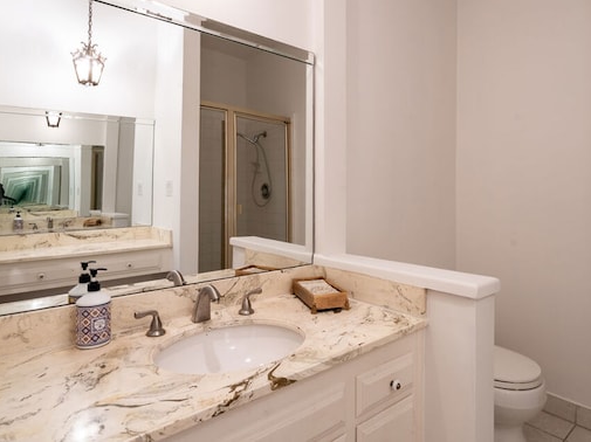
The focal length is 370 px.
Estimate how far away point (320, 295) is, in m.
1.338
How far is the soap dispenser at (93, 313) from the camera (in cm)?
99.4
